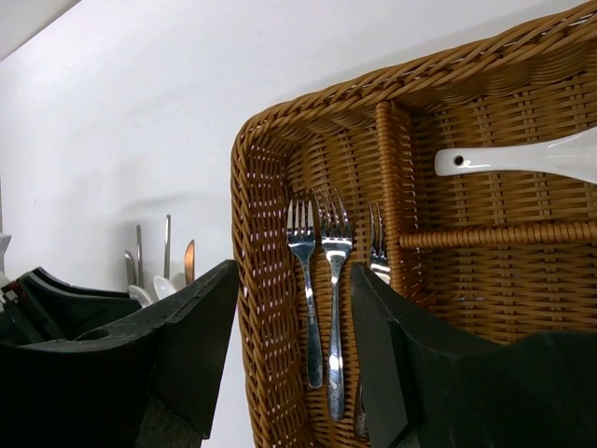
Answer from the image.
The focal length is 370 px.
Please report the left/right offset of the wicker tray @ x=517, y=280 from the gripper. (Unit: cm) Answer in JSON. Use signs: + is right.
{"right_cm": 14.0}
how much left or right till im lined up with the white spoon @ x=569, y=156
(Unit: cm) Answer in JSON. Count right as positive.
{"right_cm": 15.4}
For this frame, decide whether the end effector is aligned with the silver utensil @ x=299, y=228 to within 5 cm. Answer in JSON.
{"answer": false}
